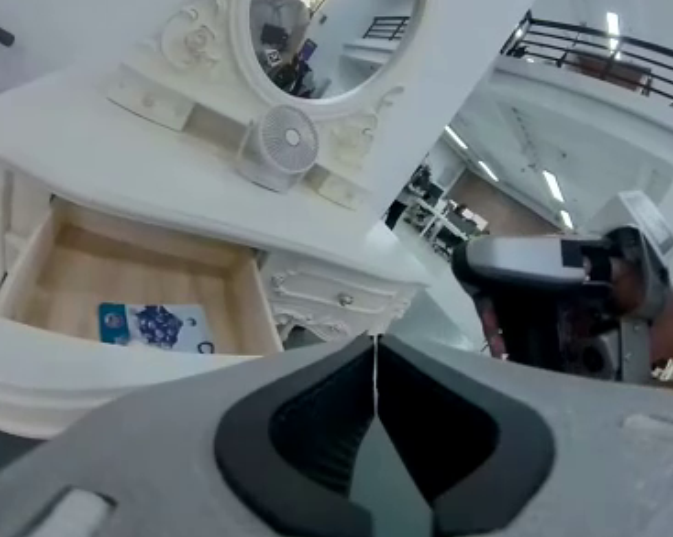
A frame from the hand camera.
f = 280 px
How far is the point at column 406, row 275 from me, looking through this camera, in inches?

26 inches.

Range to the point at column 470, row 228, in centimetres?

506 centimetres.

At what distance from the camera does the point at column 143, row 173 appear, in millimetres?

353 millimetres.

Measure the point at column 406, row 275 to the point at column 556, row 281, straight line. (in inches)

21 inches.

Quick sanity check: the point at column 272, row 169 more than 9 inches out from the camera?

Yep.

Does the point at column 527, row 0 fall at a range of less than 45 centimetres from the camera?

Nope.

